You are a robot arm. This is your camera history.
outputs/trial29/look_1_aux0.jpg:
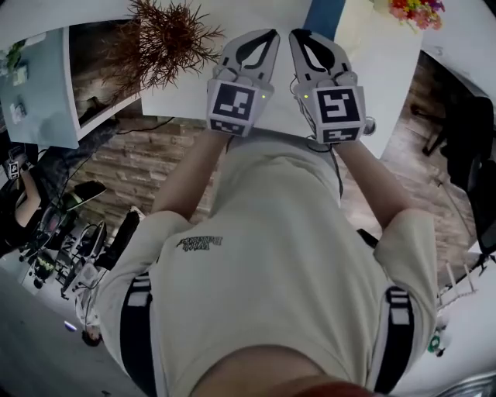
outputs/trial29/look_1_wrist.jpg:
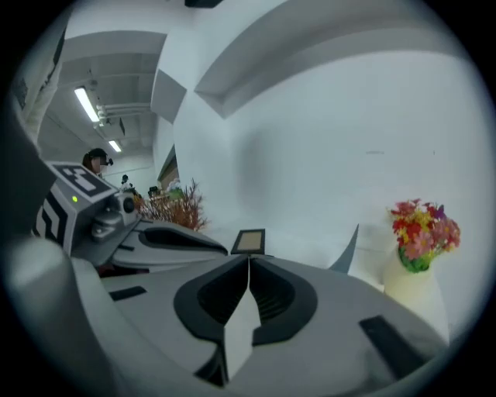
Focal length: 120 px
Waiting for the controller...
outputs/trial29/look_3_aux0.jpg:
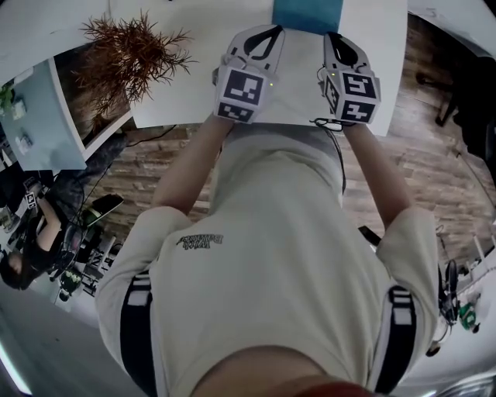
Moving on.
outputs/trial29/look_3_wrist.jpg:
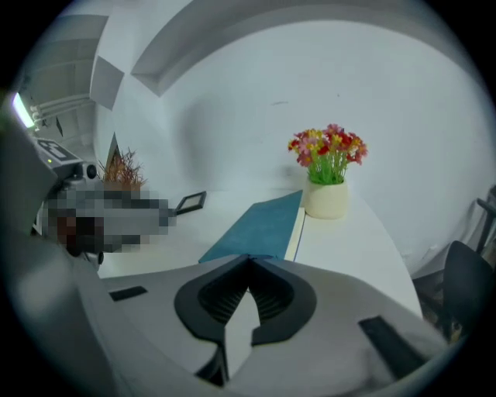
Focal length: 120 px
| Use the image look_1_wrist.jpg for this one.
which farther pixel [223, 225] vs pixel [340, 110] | pixel [223, 225] |
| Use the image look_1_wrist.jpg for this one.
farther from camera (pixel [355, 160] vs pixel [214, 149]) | pixel [214, 149] |
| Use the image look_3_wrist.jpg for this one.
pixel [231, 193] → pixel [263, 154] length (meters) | 0.19 |
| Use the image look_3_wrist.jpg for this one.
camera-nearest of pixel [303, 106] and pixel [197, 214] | pixel [303, 106] |
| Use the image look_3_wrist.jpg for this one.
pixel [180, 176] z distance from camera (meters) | 0.58 |
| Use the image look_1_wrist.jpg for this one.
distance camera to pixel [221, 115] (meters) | 0.51 |
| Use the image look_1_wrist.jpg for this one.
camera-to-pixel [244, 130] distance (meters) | 0.45 |
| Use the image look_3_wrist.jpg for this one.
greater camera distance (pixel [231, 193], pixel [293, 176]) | pixel [231, 193] |
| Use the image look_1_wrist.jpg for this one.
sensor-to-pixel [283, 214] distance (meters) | 0.43 |
